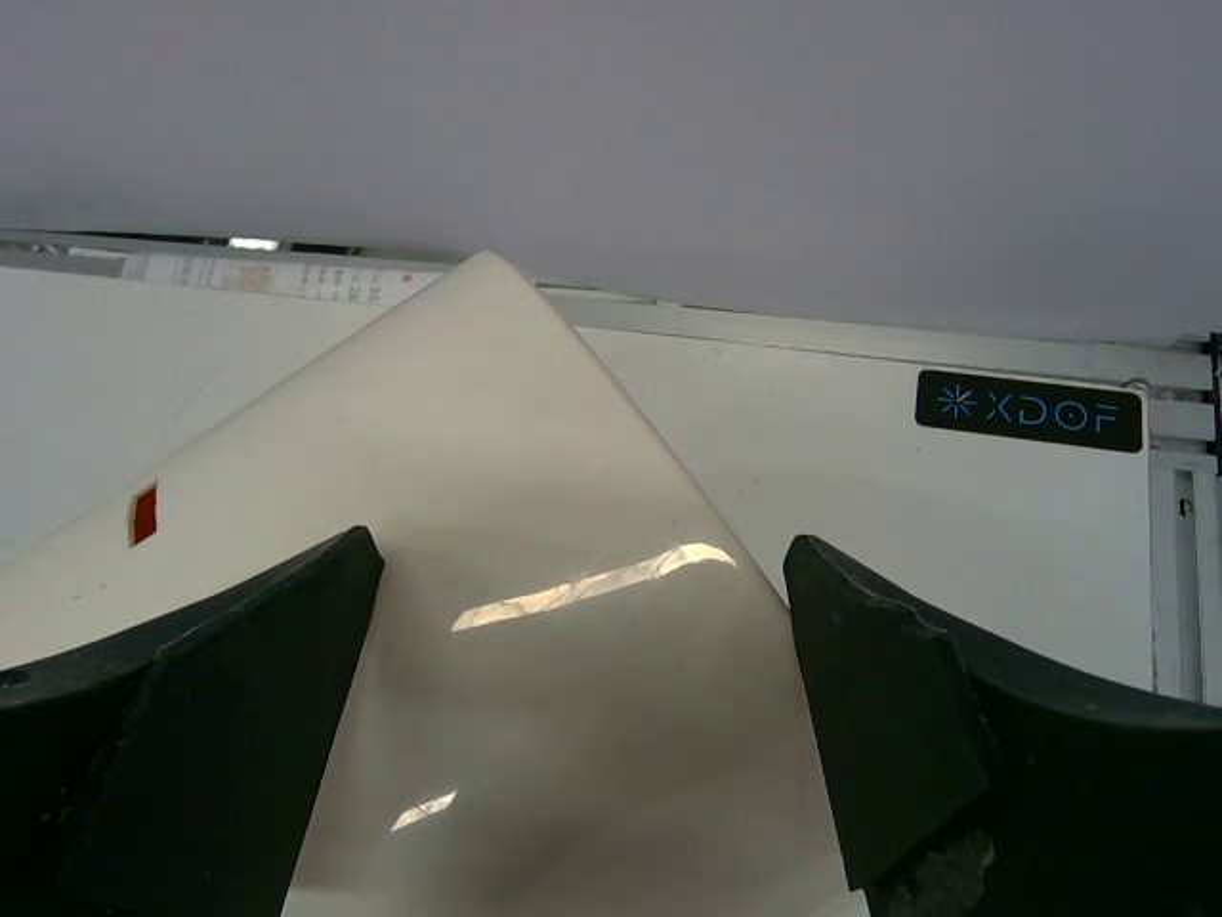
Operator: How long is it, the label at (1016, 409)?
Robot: About 11.3 cm
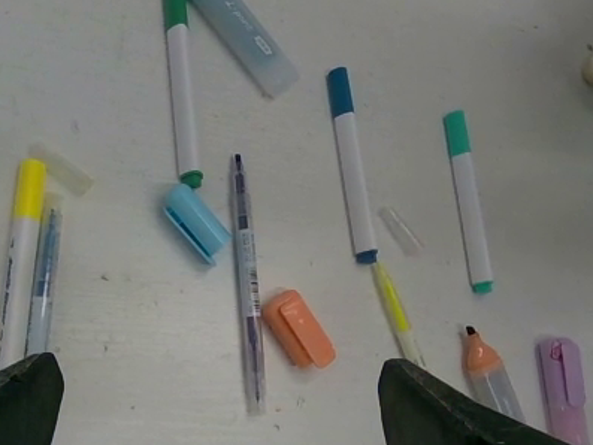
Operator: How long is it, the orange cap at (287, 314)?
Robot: About 4.4 cm
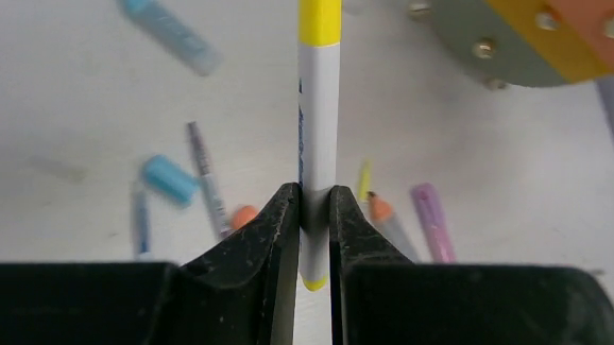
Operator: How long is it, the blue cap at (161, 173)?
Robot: About 4.2 cm
